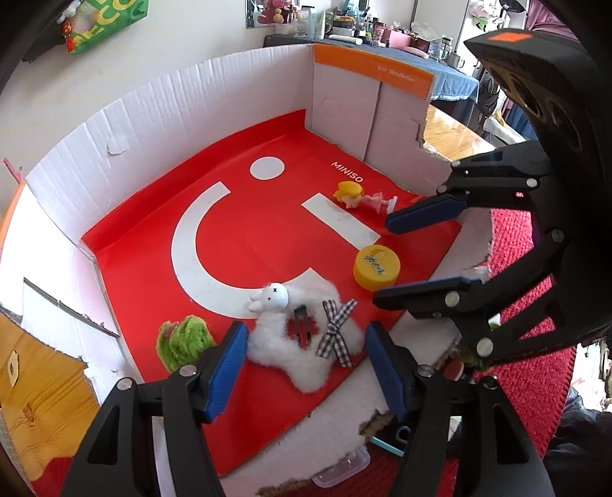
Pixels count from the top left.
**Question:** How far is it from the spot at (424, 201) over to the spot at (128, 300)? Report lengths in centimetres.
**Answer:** 22.0 centimetres

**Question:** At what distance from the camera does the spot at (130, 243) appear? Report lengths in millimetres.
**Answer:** 157 millimetres

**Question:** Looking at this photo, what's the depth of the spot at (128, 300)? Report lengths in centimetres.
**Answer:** 13.6 centimetres

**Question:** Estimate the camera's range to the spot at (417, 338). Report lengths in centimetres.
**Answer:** 10.5 centimetres

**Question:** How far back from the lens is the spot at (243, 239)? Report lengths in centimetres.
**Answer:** 16.6 centimetres

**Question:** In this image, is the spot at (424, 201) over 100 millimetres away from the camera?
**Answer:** yep

